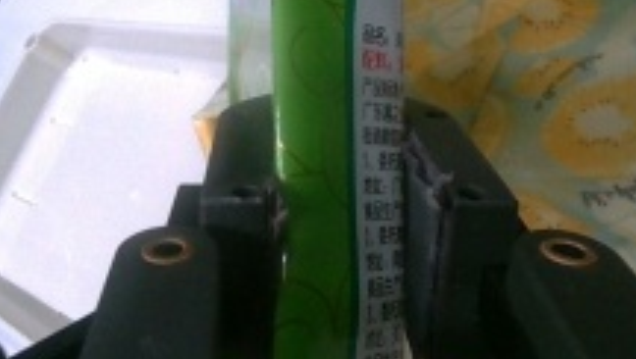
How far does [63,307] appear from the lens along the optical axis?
0.397 meters

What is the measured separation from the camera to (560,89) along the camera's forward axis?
27.2cm

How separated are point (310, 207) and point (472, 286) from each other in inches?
0.90

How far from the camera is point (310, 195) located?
8.8cm

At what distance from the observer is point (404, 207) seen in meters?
0.092

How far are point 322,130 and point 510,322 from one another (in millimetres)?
33

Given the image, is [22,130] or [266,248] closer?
[266,248]

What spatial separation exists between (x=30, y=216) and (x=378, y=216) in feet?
1.389

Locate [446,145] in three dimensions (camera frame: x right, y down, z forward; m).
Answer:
(0.018, -0.005, 0.092)

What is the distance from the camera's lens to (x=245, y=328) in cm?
8.4

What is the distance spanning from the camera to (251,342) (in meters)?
0.085

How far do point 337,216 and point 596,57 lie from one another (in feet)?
0.714

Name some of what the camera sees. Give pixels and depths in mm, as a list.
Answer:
- green packet (322, 66): 86 mm

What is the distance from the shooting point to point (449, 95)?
282 mm

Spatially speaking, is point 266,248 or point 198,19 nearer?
point 266,248

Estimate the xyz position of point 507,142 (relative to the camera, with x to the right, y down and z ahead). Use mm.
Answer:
(79, -16, 276)

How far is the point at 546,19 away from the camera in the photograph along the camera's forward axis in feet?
0.955

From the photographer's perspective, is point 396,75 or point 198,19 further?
point 198,19
